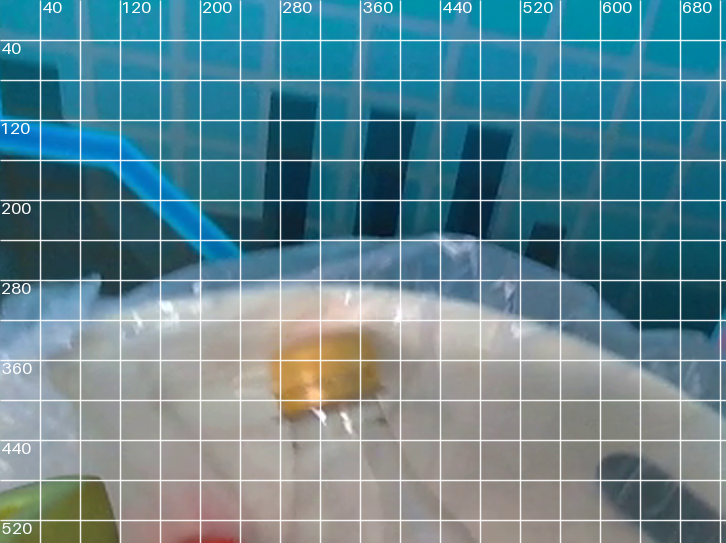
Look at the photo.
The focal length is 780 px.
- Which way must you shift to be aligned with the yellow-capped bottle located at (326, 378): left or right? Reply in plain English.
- left
